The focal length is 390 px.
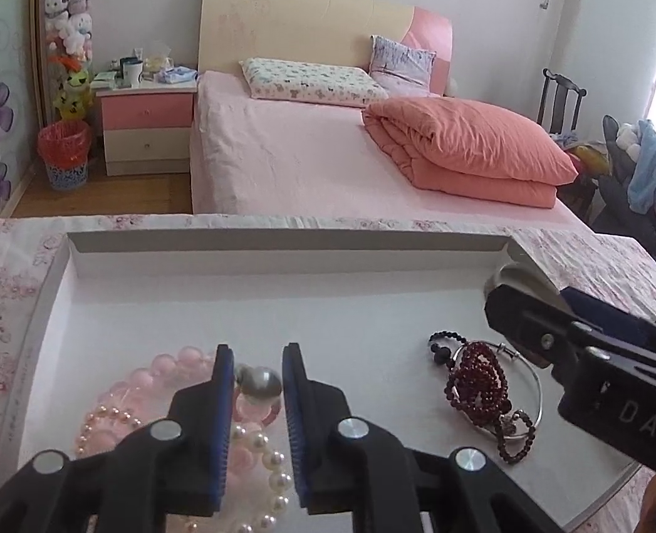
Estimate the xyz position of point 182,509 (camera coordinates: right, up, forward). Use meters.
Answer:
(-0.026, -0.048, 0.061)

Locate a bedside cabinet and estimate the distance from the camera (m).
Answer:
[147,118], 1.548 m

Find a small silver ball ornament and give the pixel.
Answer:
(261, 382)

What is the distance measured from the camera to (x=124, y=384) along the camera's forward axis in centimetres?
14.9

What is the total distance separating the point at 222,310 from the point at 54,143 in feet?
5.58

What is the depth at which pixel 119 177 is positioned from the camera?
1.66 meters

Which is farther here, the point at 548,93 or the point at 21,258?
the point at 548,93

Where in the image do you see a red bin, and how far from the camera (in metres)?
(64,155), 1.386 metres

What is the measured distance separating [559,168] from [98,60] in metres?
2.19

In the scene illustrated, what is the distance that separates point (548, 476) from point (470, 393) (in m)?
0.07

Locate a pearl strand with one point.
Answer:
(281,481)

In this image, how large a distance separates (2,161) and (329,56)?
1.75 m

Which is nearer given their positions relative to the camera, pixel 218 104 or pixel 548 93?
pixel 218 104

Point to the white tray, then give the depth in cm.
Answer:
(291,262), 24.4 cm

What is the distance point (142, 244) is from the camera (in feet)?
0.68

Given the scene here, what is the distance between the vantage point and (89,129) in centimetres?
144.7

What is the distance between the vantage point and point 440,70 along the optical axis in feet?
6.92

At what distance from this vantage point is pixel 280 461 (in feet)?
0.46

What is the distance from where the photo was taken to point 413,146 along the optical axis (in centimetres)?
121.5

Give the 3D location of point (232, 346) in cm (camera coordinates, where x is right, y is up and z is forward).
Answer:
(-5.0, -4.3, 19.6)

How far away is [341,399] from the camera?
0.306 feet

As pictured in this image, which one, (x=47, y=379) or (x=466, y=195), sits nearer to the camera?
(x=47, y=379)

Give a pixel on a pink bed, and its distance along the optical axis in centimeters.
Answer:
(322, 155), 119.6 centimeters
